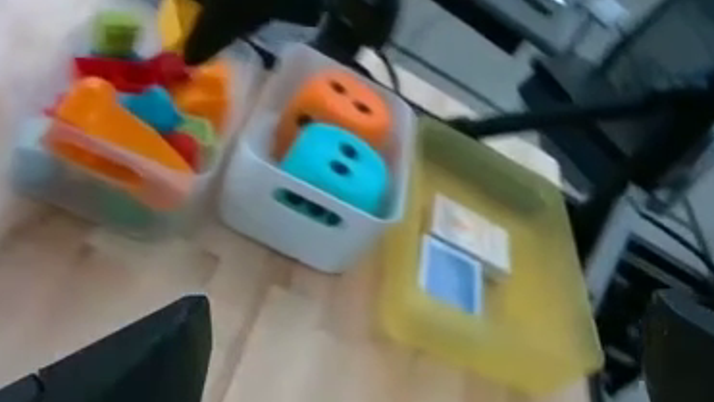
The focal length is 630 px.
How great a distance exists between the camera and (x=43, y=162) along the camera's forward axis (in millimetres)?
429

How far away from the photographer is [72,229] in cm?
43.5

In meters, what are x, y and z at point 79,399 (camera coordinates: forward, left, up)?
(0.069, 0.031, -0.022)

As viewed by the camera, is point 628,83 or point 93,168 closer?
point 93,168

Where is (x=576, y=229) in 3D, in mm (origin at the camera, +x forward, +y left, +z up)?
(733, -260, -34)

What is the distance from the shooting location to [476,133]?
0.695 m

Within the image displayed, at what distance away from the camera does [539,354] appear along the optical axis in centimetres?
48.5

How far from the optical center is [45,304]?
15.32 inches

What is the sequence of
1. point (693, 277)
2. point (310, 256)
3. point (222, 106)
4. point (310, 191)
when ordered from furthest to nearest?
1. point (693, 277)
2. point (222, 106)
3. point (310, 256)
4. point (310, 191)

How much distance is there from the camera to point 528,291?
61.3cm

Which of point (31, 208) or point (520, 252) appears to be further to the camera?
point (520, 252)

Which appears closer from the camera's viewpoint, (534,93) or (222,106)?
(222,106)

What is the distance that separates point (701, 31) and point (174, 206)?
2040 mm

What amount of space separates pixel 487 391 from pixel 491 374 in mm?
18

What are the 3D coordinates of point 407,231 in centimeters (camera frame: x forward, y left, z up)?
(53.2, -4.3, -2.6)

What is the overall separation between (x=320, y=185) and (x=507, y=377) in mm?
223

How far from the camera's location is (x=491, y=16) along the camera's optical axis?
3.517ft

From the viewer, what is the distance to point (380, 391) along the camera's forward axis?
1.528 feet

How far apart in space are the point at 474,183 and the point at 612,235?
0.169 m

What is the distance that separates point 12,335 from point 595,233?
597 millimetres

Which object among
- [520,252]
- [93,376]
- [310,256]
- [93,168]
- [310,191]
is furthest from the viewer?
[520,252]

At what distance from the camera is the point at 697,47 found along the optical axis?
6.514 ft

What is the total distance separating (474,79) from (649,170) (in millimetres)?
2131
